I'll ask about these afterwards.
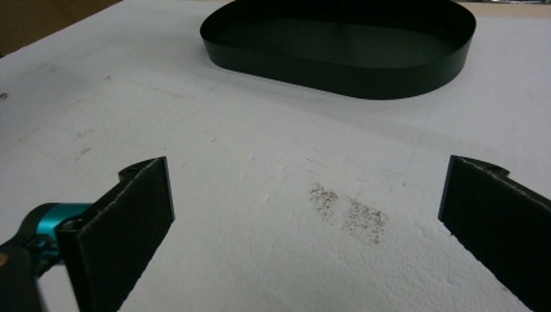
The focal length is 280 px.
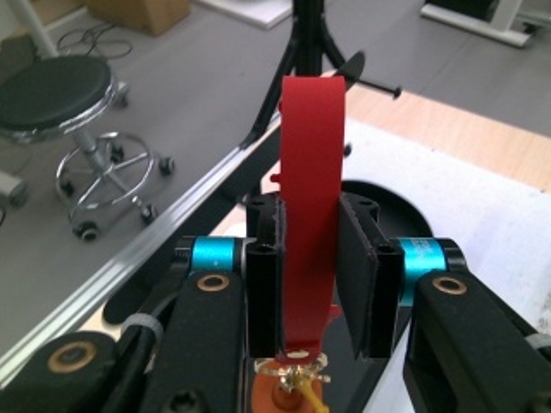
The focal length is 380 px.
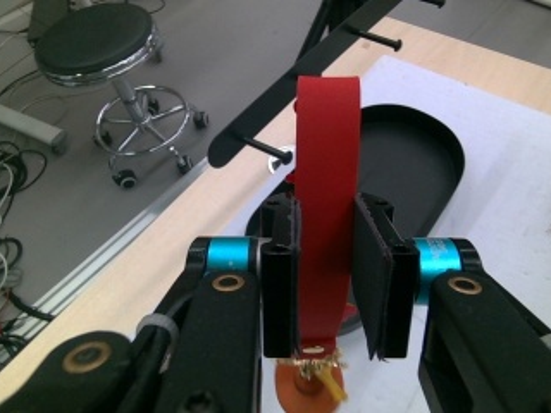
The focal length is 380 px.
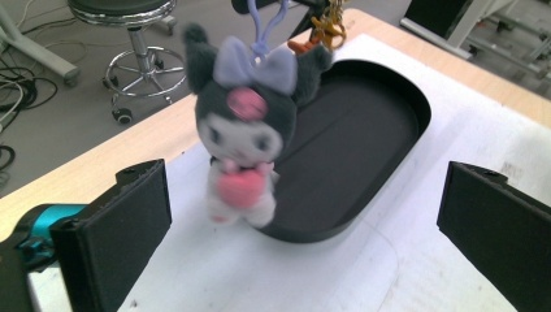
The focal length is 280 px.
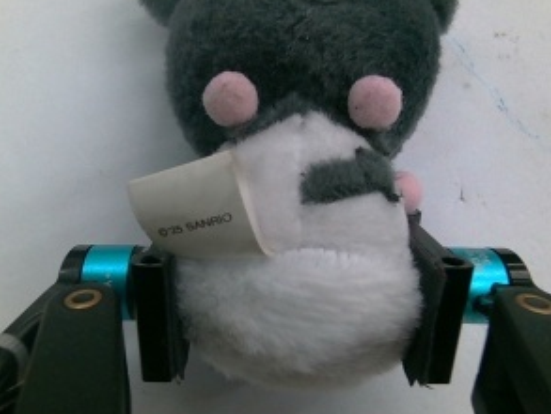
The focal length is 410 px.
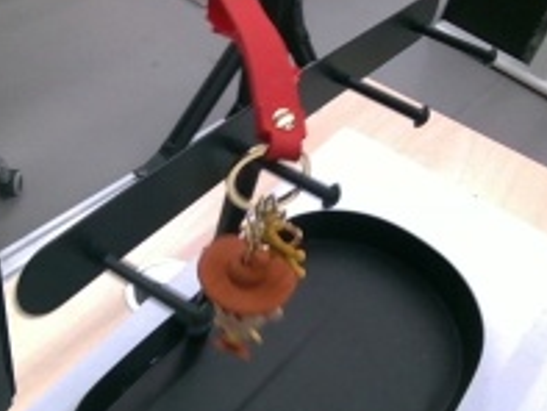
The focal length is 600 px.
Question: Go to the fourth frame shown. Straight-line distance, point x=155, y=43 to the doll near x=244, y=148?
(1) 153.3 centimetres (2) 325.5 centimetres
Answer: 1

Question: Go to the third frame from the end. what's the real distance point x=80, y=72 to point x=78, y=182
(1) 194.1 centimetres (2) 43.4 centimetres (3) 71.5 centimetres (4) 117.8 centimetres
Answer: 4

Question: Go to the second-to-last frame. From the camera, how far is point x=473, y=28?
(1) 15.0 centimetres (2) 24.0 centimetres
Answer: 1

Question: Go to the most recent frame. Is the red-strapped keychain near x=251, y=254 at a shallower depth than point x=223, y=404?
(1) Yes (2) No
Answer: 1

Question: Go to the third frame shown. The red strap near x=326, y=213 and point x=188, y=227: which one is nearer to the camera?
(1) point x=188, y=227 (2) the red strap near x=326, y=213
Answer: 2

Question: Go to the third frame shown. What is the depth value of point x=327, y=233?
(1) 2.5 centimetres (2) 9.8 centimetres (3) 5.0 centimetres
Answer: 2

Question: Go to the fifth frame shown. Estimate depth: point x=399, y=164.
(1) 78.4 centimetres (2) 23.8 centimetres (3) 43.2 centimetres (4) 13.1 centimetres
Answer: 4

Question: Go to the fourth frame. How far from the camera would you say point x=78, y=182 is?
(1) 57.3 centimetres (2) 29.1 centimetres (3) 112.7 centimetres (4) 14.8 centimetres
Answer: 2

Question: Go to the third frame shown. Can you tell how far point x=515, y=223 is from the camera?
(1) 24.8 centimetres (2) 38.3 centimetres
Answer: 2

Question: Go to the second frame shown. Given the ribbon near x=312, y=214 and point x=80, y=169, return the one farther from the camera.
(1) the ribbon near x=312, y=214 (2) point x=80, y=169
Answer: 2

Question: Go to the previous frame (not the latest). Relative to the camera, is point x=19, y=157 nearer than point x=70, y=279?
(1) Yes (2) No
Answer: 2

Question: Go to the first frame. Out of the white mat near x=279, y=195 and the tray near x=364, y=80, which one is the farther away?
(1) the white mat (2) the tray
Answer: 2

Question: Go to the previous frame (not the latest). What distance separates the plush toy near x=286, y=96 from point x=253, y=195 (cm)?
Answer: 1.9 centimetres

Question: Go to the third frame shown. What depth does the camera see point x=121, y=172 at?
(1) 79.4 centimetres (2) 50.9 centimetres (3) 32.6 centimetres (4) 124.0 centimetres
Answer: 4

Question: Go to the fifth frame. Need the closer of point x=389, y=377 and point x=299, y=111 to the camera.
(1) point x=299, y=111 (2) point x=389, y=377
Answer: 1

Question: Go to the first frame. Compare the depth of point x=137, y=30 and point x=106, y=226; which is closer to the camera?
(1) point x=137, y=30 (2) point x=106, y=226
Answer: 2

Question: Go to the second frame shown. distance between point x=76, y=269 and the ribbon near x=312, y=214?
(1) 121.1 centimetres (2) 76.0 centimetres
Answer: 1

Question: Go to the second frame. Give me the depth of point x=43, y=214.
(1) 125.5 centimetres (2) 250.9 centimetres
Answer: 1

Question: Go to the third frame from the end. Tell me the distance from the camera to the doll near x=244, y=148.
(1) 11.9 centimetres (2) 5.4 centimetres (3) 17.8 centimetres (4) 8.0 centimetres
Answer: 3

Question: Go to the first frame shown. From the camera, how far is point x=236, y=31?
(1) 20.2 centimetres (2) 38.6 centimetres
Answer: 2

